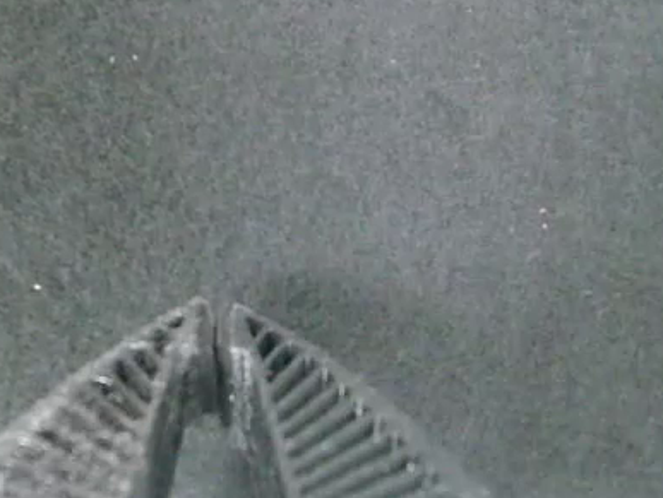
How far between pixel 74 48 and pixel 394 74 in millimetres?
59

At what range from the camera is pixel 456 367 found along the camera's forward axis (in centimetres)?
14.3

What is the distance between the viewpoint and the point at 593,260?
15.0 centimetres

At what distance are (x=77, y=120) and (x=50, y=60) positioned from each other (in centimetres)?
1.2

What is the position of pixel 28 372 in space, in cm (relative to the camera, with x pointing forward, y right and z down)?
(12.8, -5.1, 2.1)

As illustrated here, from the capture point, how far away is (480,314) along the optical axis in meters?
0.145

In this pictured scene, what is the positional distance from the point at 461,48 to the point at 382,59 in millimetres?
16

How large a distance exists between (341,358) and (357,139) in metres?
0.040

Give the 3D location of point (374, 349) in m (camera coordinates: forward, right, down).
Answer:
(0.140, 0.008, 0.018)

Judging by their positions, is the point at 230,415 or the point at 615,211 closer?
the point at 230,415

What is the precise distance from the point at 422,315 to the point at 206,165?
0.048 metres

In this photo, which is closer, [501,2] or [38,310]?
[38,310]

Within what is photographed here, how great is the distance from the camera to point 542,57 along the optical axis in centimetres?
15.4

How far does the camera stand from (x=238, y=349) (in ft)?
0.375

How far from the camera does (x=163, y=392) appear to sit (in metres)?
0.102

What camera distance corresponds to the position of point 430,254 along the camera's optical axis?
14.5 cm

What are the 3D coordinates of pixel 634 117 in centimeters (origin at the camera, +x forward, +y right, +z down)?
(15.6, 5.8, -2.6)

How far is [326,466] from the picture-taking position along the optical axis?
9.3 centimetres

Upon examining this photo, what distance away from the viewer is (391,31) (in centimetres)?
14.9

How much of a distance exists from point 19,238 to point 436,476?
0.081 meters
